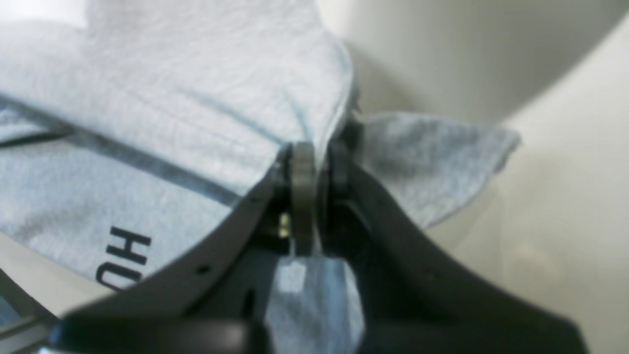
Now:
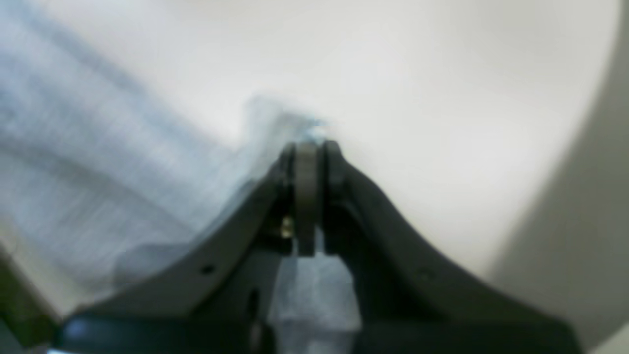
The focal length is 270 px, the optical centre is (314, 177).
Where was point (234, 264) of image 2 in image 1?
on the gripper
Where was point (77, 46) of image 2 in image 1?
out of view
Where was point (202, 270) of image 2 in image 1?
on the gripper
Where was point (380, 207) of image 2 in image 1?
on the gripper
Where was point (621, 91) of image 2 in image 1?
out of view
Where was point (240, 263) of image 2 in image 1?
on the gripper
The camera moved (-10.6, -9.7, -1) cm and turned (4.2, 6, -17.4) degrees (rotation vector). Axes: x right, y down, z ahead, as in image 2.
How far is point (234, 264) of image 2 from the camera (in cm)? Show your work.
Same point in image 1: it moves with the camera, so can't triangulate
Depth by eye ≈ 6.1 cm
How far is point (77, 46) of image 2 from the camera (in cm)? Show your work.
Same point in image 1: out of view, so can't triangulate
Depth by eye ≈ 21.7 cm
